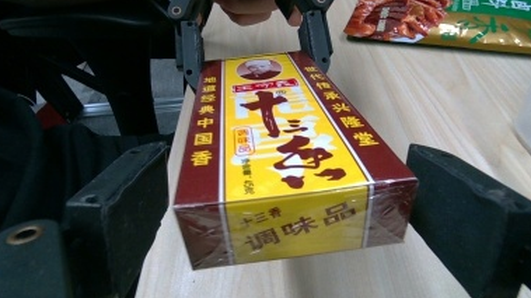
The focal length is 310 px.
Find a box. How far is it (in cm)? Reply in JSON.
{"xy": [297, 188], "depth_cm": 7.8}
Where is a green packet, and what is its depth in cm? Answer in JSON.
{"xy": [477, 13], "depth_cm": 31.0}
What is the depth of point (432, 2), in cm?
33.7
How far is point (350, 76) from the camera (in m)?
0.288
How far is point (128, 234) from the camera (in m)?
0.072
